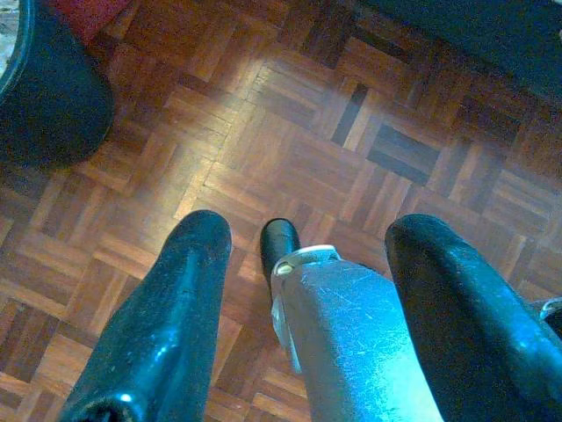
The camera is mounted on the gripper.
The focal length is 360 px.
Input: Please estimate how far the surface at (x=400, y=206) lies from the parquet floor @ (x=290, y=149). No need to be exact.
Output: approx. 232 mm
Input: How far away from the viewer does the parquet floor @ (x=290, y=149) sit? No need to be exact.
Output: approx. 656 mm
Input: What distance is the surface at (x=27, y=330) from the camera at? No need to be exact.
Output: approx. 635 mm
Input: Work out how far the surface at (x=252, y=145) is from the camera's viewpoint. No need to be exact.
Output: approx. 652 mm
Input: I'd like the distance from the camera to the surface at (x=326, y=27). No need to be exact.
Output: approx. 660 mm
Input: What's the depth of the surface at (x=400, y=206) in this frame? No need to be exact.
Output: approx. 667 mm
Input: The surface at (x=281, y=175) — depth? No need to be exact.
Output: approx. 655 mm
